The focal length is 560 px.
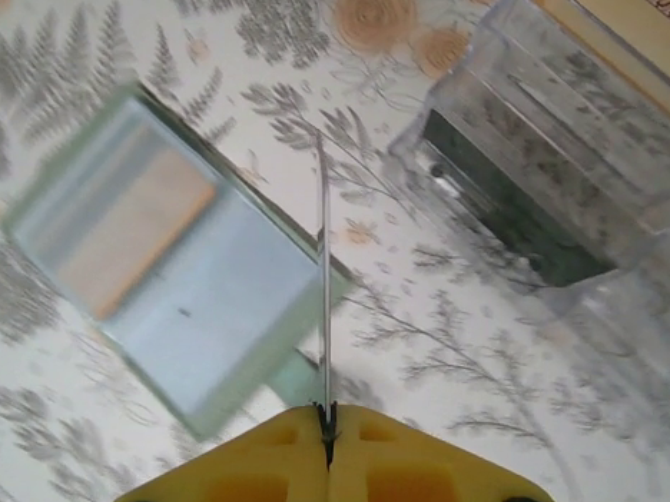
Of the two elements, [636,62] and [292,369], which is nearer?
[636,62]

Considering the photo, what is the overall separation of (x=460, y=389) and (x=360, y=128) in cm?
13.2

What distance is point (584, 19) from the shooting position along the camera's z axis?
0.189m

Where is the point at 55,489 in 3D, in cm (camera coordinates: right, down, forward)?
(-13.9, 11.8, 27.7)

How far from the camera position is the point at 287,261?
27.1 centimetres

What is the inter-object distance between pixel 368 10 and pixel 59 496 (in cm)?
28.7

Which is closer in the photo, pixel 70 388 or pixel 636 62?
pixel 636 62

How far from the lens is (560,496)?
9.85 inches

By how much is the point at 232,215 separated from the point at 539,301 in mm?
149

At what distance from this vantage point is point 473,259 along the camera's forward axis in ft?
0.858

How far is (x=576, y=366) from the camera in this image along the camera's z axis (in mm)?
253

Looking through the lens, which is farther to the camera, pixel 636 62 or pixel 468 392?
pixel 468 392

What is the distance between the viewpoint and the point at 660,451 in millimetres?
247

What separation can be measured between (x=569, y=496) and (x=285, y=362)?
0.138m

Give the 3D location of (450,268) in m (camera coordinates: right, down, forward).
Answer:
(0.053, 0.008, 0.262)

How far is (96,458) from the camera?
27.6cm

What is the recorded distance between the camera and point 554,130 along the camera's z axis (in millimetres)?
261

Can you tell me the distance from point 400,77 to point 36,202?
0.656ft

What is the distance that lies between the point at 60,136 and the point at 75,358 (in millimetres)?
117

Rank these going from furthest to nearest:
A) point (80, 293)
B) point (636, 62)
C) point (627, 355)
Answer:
point (80, 293) > point (627, 355) > point (636, 62)

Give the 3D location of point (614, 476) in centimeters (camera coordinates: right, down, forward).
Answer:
(12.1, 9.8, 24.8)

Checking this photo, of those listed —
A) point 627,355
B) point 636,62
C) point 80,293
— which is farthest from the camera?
point 80,293

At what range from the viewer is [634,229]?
0.254 m
